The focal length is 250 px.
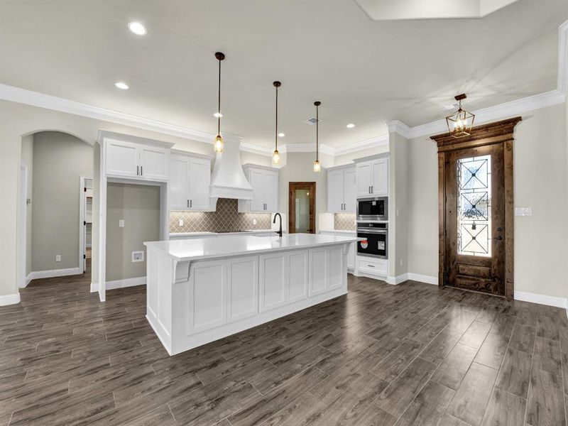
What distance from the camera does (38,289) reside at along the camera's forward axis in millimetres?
4375

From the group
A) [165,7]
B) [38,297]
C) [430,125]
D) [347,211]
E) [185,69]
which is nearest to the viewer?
[165,7]

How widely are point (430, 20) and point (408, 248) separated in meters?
4.05

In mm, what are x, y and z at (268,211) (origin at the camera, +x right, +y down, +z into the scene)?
(-400, -44, 6367)

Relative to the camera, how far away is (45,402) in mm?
1760

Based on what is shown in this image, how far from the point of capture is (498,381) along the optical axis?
79.7 inches

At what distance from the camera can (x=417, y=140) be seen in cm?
521

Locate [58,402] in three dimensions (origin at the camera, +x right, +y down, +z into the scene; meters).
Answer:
(-1.57, 1.31, 1.77)

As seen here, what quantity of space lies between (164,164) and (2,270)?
2636mm

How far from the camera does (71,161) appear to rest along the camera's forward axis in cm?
549

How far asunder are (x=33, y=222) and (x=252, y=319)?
5.21 metres

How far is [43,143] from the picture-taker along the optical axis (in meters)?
5.18

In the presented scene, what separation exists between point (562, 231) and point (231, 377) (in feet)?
15.8

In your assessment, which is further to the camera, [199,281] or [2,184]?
[2,184]

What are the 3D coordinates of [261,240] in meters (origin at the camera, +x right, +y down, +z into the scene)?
(-0.30, 0.37, 3.45)

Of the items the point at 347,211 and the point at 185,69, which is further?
the point at 347,211

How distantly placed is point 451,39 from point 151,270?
13.6 ft

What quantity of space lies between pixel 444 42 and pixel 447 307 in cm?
337

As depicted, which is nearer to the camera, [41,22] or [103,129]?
[41,22]

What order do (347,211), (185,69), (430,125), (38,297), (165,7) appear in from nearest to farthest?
1. (165,7)
2. (185,69)
3. (38,297)
4. (430,125)
5. (347,211)

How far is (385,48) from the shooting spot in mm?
2785

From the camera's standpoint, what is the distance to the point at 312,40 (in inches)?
105

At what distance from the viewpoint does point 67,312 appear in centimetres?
340
